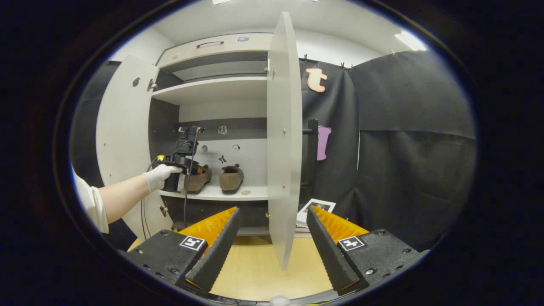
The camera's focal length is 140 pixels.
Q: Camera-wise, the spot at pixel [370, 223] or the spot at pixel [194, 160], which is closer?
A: The spot at pixel [194, 160]
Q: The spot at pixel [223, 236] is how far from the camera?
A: Roughly 8.5 cm
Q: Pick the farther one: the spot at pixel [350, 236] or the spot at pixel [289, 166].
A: The spot at pixel [289, 166]
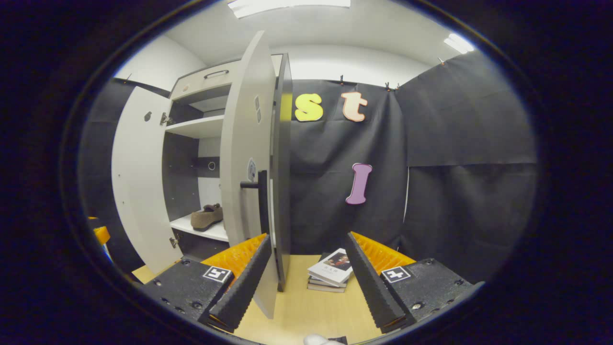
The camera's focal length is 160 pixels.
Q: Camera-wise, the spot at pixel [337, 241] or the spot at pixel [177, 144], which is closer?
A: The spot at pixel [177, 144]
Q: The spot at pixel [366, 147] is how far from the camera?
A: Roughly 93.2 cm
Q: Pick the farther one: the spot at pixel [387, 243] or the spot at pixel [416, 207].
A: The spot at pixel [387, 243]
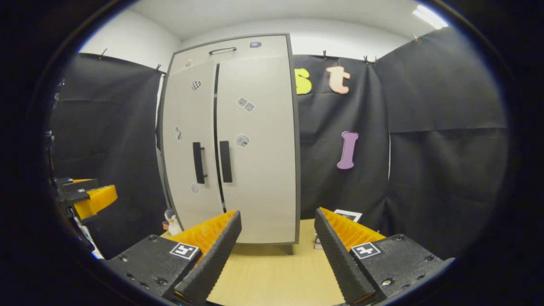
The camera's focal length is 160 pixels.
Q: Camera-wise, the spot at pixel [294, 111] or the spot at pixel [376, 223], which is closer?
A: The spot at pixel [294, 111]
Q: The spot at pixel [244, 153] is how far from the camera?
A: Roughly 48.1 cm
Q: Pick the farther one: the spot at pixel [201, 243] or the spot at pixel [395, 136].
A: The spot at pixel [395, 136]
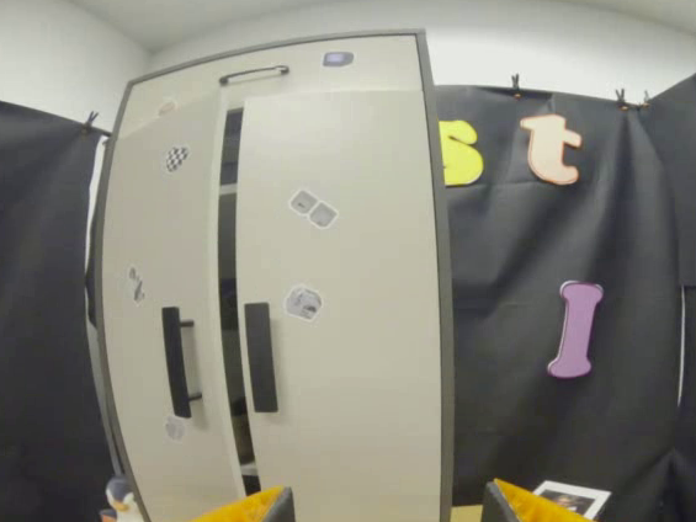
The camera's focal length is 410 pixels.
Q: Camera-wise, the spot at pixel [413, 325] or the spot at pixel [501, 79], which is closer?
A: The spot at pixel [413, 325]
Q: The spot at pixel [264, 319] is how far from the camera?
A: Roughly 46.6 cm
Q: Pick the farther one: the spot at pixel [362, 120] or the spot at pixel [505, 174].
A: The spot at pixel [505, 174]
